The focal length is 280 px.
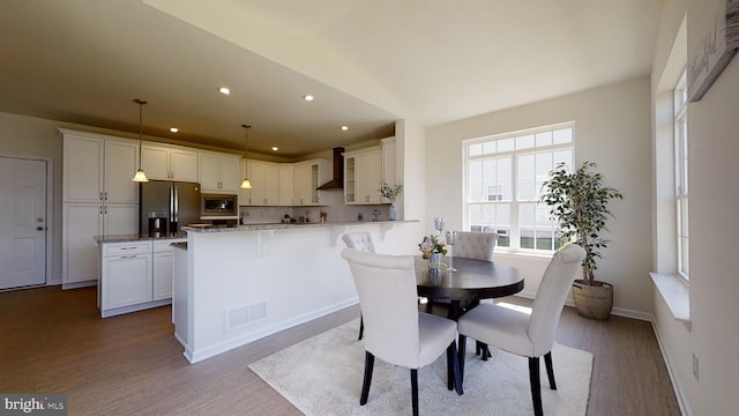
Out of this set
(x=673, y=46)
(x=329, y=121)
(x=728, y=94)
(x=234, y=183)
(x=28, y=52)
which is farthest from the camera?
(x=234, y=183)

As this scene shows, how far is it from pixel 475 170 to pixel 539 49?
79.3 inches

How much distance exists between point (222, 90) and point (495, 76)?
3268mm

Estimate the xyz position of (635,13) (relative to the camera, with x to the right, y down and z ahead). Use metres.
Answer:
(2.28, -1.67, 2.42)

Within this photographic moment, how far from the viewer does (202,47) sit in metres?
2.46

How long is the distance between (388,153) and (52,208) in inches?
223

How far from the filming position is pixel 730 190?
43.2 inches

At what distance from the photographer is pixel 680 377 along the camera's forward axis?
1.88 m

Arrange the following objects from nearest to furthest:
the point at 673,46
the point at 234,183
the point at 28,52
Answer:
the point at 673,46 → the point at 28,52 → the point at 234,183

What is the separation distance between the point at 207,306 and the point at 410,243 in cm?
305

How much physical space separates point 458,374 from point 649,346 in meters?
2.04

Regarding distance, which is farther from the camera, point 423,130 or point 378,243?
point 423,130

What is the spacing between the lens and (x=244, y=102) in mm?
3699

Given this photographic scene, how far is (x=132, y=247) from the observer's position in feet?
11.6

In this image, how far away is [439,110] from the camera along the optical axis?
14.3ft

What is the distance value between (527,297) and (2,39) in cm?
622

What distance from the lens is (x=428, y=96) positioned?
398cm

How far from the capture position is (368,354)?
5.92 feet

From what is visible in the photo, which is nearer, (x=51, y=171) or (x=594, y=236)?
(x=594, y=236)

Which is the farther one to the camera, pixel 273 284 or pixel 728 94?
pixel 273 284

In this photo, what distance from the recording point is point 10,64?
284 cm

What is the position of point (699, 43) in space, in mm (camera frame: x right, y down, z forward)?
(1642, -819, 1407)

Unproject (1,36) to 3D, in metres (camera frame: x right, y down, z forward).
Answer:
(-3.07, -1.43, 2.36)
